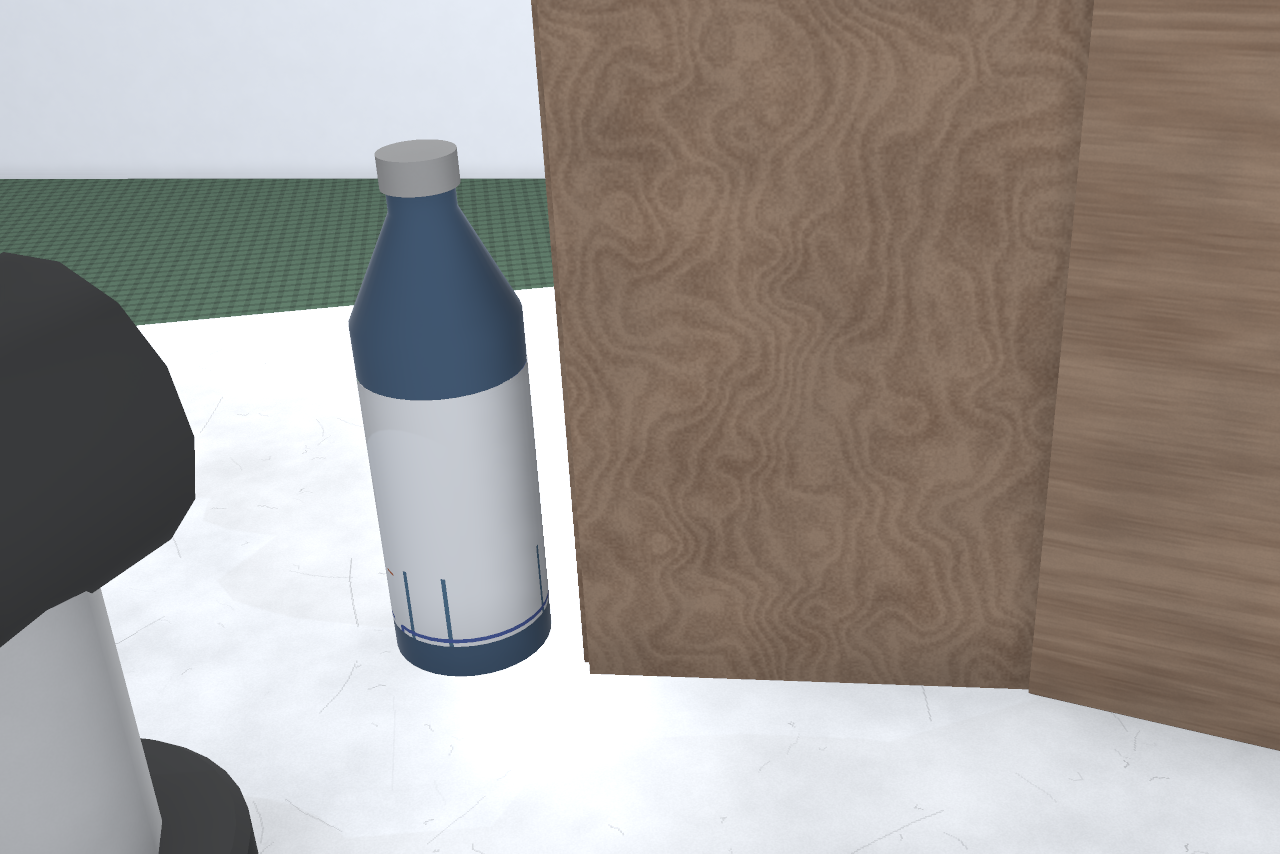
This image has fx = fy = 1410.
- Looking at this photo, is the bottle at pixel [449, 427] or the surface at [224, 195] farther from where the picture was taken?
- the surface at [224, 195]
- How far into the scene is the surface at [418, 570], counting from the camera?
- I'd say 22.1 inches.
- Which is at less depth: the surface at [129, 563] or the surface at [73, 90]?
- The surface at [129, 563].
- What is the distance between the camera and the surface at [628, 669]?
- Maybe 22.7 inches.
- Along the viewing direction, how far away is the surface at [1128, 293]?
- It's roughly 18.3 inches from the lens.
